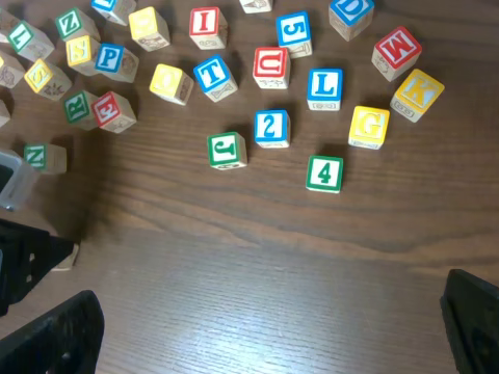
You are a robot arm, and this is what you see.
**Question:** Suppose the camera were aimed squarely at the cube at (228, 157). Which way, left or right, should it pan to center the green block at (322, 181)?
**Answer:** right

**Question:** To close the horizontal gap between the green block at (322, 181) and the gripper by moving only the gripper, should it be shifted left or right?
**Answer:** right

